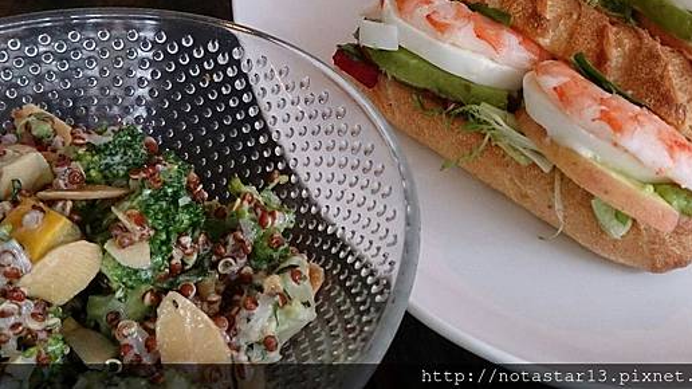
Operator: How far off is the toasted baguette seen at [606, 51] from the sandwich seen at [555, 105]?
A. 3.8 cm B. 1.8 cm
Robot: A.
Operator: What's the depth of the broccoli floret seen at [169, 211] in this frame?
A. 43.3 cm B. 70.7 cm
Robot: A.
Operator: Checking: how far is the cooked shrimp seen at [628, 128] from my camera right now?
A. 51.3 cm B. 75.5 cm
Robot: A.
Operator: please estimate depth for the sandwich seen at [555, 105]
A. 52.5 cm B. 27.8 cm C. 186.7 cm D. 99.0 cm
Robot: A.
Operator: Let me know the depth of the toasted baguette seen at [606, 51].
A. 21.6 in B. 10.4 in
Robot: A.
